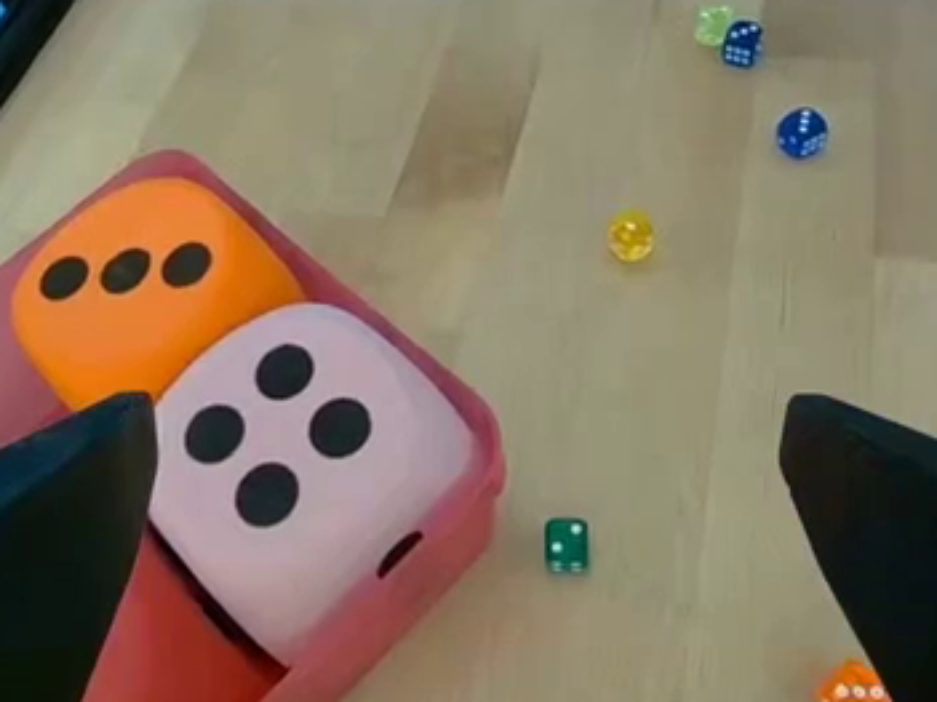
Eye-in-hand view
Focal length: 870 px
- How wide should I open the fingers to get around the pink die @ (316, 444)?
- Roughly 3.3 inches
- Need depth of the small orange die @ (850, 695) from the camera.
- Roughly 9.6 inches
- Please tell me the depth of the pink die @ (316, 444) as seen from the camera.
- Roughly 9.4 inches
